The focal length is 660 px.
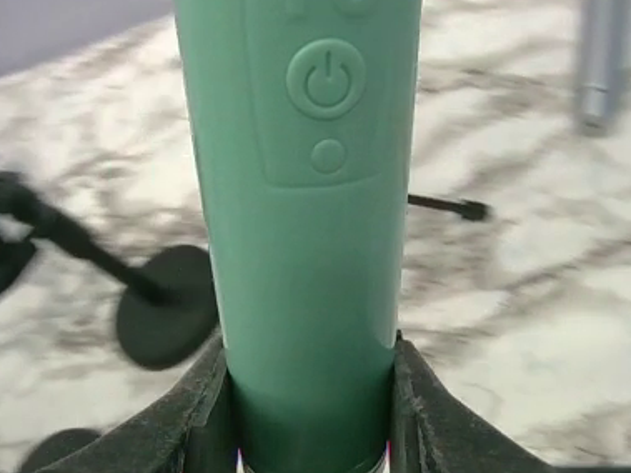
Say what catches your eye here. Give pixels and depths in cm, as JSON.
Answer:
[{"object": "microphone", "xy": [308, 204], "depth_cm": 9.1}]

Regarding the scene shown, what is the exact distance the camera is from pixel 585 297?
0.399 m

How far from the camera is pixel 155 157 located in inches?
26.07

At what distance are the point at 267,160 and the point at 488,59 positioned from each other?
0.493 metres

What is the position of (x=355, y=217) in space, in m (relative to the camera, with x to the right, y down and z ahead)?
(0.006, -0.003, 0.094)

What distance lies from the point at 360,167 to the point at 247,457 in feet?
0.224

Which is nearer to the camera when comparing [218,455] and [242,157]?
[242,157]

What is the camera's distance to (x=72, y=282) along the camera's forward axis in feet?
2.033

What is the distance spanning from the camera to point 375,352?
0.113 meters

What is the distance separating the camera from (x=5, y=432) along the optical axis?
1.829 ft

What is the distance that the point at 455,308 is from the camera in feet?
1.424

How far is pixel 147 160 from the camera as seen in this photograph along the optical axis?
66.6 cm

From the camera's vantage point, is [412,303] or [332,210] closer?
[332,210]

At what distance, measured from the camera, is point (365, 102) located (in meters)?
0.084

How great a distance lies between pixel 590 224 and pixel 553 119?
0.315 feet

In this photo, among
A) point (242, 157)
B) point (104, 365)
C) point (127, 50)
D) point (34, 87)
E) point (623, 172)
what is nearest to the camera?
point (242, 157)

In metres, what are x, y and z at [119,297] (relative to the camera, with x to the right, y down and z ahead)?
(-0.166, 0.052, 0.560)

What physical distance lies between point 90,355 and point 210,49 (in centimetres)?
52.6
